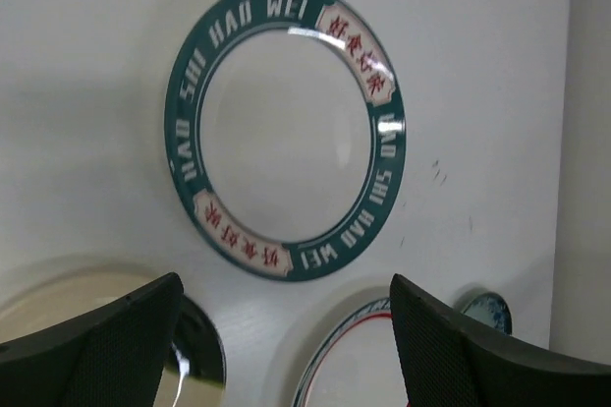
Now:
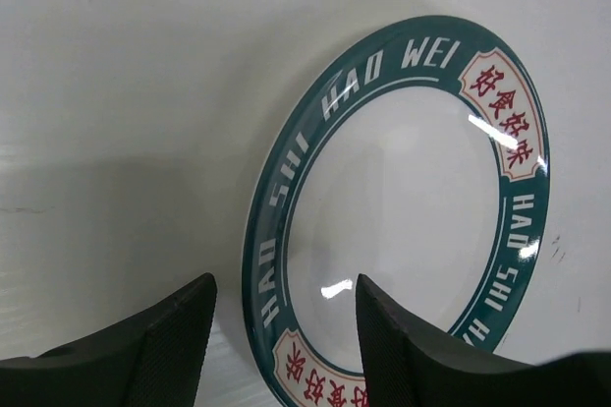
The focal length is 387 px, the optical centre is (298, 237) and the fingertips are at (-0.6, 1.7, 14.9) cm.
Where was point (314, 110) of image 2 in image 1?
[204, 36]
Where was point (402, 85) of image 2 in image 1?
[272, 28]
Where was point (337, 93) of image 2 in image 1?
[221, 28]
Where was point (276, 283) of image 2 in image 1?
[192, 155]
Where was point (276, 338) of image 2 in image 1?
[195, 191]
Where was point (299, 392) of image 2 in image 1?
[216, 235]
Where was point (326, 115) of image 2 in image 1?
[215, 43]
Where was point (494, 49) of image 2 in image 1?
[335, 3]
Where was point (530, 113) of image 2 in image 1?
[376, 52]
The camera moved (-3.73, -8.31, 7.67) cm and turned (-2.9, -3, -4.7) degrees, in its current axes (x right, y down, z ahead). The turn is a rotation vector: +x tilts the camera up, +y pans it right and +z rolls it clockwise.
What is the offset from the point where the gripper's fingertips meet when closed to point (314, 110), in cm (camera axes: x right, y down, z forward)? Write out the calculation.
In image 1: (204, 36)
Lens distortion: small
With the camera's turn undone = (204, 36) rotated by (2.9, 3, 4.7) degrees = (241, 6)
Parallax in y = 6 − 110 = -104 px
Pixels from centre = 6 − 237 = -231 px
Depth = (focal length × move down − pixels from centre × move ahead) ÷ parallax = (387 × (-8.31) − (-231) × 7.67) ÷ (-104) = (-3215.97 − (-1771.77)) ÷ (-104) = -1444.2 ÷ (-104) = 13.9 cm
Right of the camera = (x − centre x) × depth ÷ focal length = (314 − 298) × 13.9 ÷ 387 = 0.6 cm
Down from the camera = (y − centre y) × depth ÷ focal length = (110 − 237) × 13.9 ÷ 387 = -4.6 cm
Offset = (right, down, depth) − fingertips = (0.6, -4.6, 13.9) − (-0.6, 1.7, 14.9) = (1.2, -6.3, -1.0) cm
Between the fingers? no
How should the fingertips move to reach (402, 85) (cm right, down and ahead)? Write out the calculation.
In image 1: (272, 28)
Lens distortion: small
With the camera's turn undone = (272, 28) rotated by (2.9, 3, 4.7) degrees = (310, 2)
Parallax in x = 310 − 402 = -92 px
Pixels from centre = 310 − 298 = 12 px
Depth = (focal length × move right − pixels from centre × move ahead) ÷ parallax = (387 × (-3.73) − 12 × 7.67) ÷ (-92) = (-1443.51 − 92.04) ÷ (-92) = -1535.55 ÷ (-92) = 16.7 cm
Right of the camera = (x − centre x) × depth ÷ focal length = (402 − 298) × 16.7 ÷ 387 = 4.5 cm
Down from the camera = (y − centre y) × depth ÷ focal length = (85 − 237) × 16.7 ÷ 387 = -6.6 cm
Offset = (right, down, depth) − fingertips = (4.5, -6.6, 16.7) − (-0.6, 1.7, 14.9) = (5.1, -8.3, 1.8) cm
Between the fingers? no
